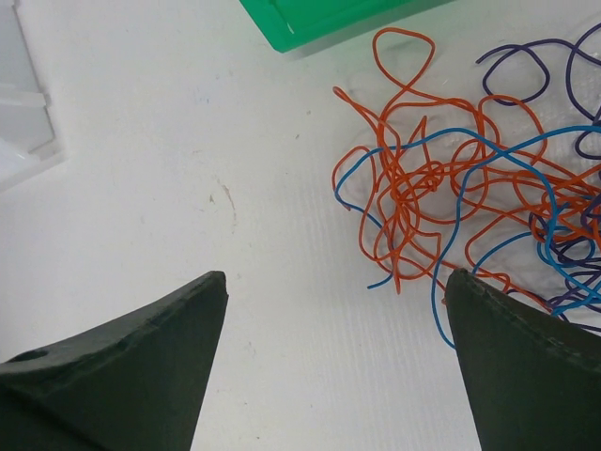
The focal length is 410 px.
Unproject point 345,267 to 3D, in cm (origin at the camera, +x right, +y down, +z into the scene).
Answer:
(2.9, 2.7, 26.2)

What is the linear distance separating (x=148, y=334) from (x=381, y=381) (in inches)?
8.16

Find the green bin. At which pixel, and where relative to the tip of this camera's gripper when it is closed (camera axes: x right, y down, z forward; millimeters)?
[335, 19], offset (7, -125, 59)

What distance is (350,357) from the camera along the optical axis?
10.67 inches

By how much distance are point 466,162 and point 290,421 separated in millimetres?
230

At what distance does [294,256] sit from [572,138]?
0.586 ft

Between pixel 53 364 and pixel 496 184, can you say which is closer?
pixel 53 364

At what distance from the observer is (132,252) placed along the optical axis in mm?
360

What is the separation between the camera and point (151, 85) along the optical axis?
1.047ft

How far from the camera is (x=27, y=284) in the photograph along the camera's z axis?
1.462ft

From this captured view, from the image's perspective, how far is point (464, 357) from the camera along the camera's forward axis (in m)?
0.123

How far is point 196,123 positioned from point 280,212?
0.307 ft

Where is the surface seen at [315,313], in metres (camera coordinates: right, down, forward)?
(0.010, 0.060, 0.279)

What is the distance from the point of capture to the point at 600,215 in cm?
15.8

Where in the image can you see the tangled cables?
(542, 188)

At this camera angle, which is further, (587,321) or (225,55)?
(225,55)

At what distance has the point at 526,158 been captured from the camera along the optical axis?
199 mm

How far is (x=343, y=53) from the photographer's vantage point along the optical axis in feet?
0.790

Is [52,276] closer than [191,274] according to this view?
No
